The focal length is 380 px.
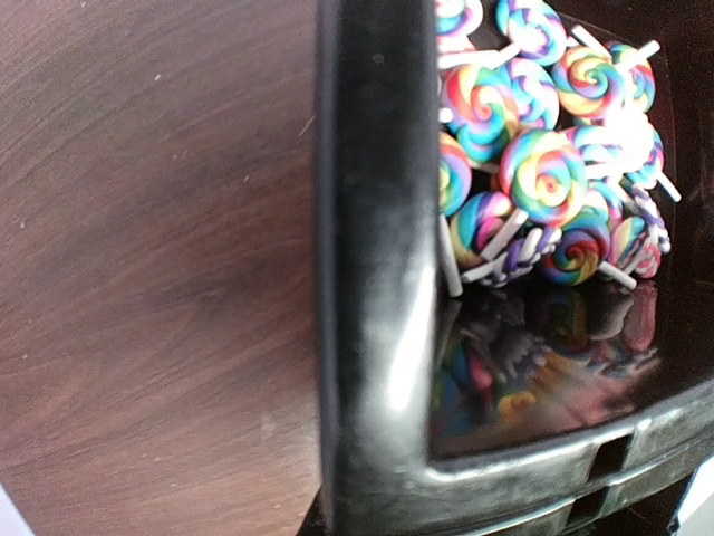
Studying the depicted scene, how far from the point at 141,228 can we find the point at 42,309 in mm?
92

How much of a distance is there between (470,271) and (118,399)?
21.1 cm

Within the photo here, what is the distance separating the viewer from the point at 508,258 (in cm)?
10.0

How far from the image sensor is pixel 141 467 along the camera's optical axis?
0.189 meters

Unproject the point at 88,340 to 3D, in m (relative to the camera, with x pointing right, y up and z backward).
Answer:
(-0.167, -0.036, -0.182)

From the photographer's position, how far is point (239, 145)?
188 mm

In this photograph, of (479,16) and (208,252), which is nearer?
(479,16)

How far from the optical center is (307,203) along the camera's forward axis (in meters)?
0.195

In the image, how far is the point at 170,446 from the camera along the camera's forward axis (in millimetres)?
191

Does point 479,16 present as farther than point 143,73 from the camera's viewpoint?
No

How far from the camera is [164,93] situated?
0.180 metres

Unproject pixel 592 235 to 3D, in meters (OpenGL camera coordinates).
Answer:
(0.071, 0.014, -0.103)

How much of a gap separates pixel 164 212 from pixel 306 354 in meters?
0.111

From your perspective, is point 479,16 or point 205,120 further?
point 205,120

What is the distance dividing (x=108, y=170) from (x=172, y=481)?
7.63 inches

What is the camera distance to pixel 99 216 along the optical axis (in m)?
0.180

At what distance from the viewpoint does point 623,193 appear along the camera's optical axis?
0.342 ft

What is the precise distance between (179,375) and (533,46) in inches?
8.89

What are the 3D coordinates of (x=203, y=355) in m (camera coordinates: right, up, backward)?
(-0.090, -0.042, -0.191)

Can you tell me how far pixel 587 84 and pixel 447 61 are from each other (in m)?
0.051

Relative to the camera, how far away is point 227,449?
195 mm
